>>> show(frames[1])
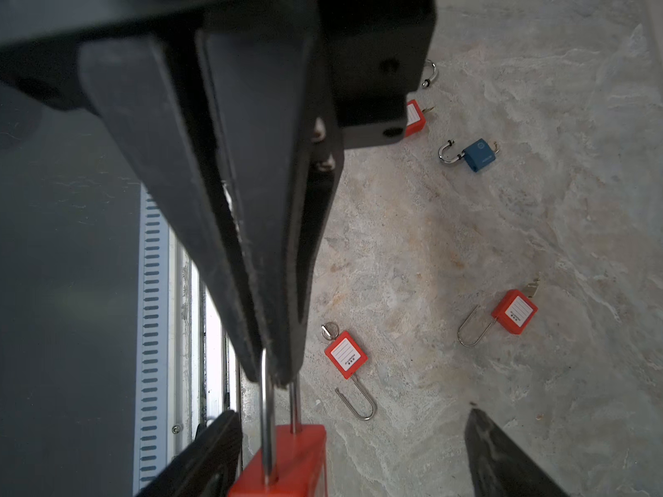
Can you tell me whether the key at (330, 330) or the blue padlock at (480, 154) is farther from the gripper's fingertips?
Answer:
the blue padlock
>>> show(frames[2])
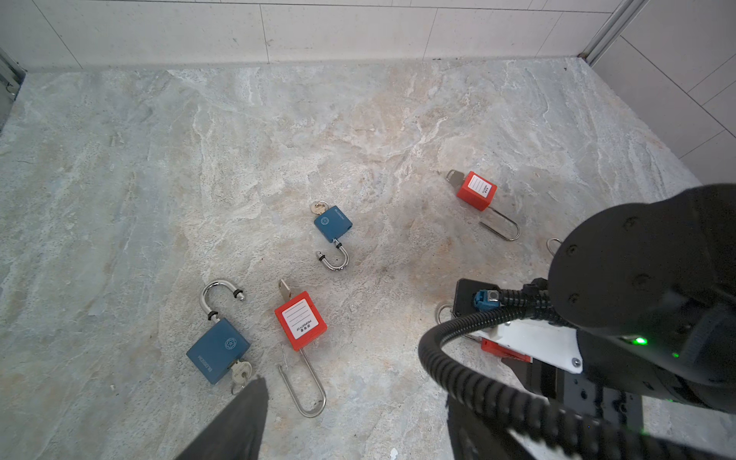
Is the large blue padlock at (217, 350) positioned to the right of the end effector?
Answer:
no
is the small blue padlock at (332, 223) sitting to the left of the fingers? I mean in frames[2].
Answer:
yes
